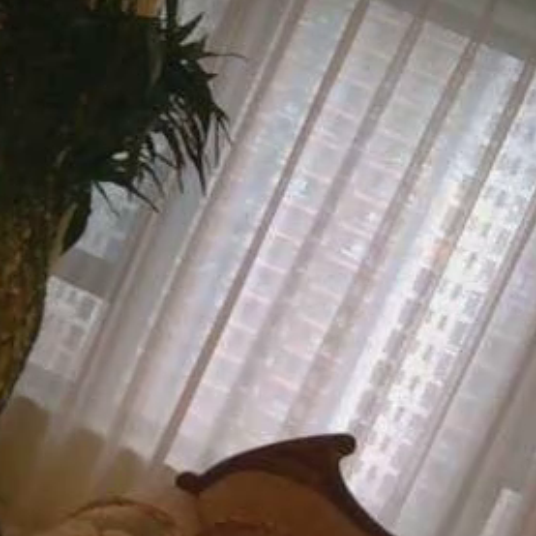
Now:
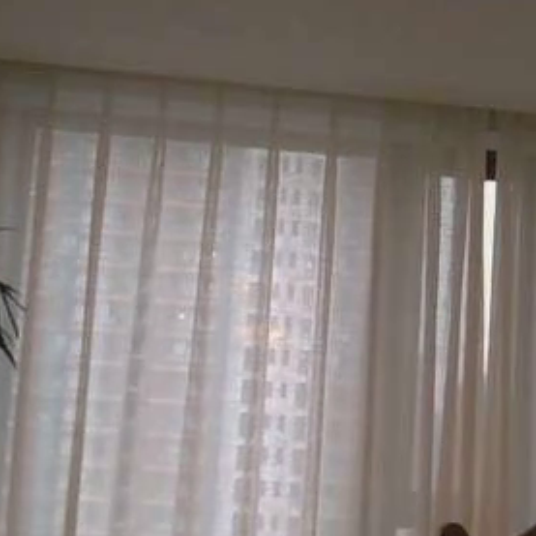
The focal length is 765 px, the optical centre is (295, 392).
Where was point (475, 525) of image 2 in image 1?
out of view
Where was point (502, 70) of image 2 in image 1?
out of view
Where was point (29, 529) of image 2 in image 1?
[165, 353]
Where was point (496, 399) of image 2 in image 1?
out of view
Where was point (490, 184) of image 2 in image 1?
out of view
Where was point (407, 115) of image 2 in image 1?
out of view
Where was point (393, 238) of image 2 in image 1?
out of view
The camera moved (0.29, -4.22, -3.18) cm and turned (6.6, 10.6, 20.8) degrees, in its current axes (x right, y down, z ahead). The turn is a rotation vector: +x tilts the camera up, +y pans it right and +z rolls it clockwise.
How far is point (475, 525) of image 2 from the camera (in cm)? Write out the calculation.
Match in image 1: out of view, so can't triangulate
Depth ≈ 256.9 cm
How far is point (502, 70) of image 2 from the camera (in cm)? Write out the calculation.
Match in image 1: out of view, so can't triangulate
Depth ≈ 218.3 cm
